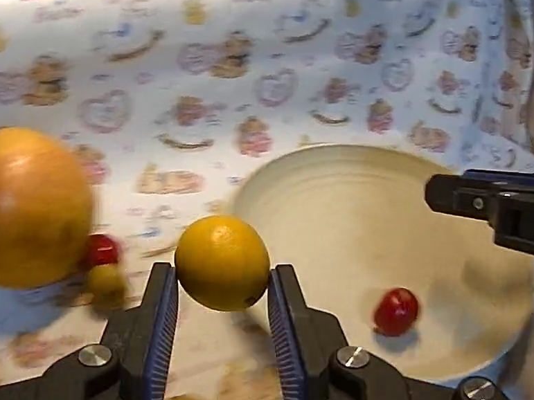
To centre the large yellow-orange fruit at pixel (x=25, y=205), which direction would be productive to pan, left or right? left
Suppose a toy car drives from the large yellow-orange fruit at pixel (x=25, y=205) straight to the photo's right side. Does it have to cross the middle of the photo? yes
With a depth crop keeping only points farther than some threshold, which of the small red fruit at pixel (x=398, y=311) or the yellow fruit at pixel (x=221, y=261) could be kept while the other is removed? the small red fruit
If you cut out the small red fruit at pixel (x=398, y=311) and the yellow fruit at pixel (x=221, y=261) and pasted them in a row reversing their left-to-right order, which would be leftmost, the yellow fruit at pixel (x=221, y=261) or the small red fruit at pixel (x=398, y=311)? the small red fruit
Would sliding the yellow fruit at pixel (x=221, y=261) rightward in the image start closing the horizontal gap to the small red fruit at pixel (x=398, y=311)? yes
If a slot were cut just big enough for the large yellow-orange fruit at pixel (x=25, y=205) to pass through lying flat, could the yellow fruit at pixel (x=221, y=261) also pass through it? yes
